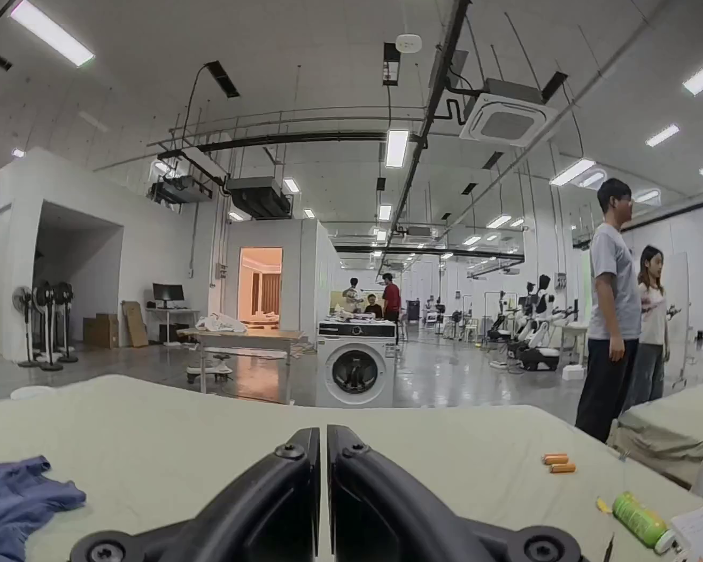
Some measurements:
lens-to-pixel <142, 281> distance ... 17.3 ft
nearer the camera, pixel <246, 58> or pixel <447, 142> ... pixel <246, 58>
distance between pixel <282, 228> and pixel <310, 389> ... 16.3 ft
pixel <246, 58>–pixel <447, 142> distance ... 17.2 ft
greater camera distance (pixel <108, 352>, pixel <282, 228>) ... pixel <282, 228>
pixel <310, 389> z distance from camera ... 11.1 ft
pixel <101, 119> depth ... 16.9 ft
